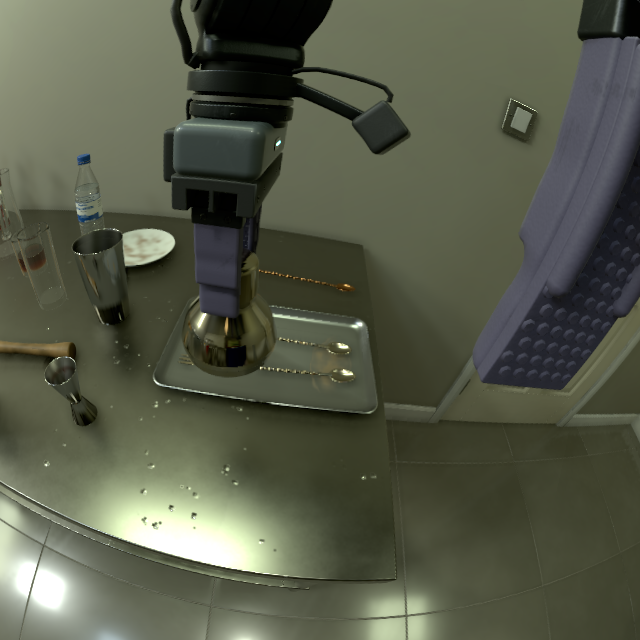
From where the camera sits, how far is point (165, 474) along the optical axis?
316mm

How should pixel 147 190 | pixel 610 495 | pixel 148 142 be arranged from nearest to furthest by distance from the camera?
pixel 148 142 < pixel 147 190 < pixel 610 495

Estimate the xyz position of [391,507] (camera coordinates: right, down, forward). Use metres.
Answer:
(0.084, 0.219, 0.334)

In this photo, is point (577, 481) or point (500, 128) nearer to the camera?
point (500, 128)

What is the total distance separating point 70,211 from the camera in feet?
2.51

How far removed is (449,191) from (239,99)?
732 mm

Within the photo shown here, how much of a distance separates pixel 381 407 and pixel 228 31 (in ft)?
1.48

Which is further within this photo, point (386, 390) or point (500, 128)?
point (386, 390)

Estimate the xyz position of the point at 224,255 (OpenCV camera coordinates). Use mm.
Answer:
(-59, -40, 193)

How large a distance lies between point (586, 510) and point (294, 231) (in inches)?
70.12

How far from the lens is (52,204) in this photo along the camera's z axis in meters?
0.76

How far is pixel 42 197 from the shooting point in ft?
2.43

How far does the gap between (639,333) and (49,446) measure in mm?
1911

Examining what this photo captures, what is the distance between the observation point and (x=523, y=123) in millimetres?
586

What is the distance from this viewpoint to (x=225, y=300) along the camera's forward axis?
0.22m

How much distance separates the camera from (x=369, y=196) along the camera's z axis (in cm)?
76.4

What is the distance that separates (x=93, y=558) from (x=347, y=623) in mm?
816

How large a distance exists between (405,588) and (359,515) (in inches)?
33.08

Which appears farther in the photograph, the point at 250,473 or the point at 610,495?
the point at 610,495

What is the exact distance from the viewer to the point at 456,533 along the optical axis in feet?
3.14

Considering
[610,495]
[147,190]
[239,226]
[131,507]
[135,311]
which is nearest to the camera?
[239,226]

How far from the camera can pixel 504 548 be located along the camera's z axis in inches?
35.59

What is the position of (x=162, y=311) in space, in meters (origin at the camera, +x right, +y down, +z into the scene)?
(-0.270, -0.015, 0.518)
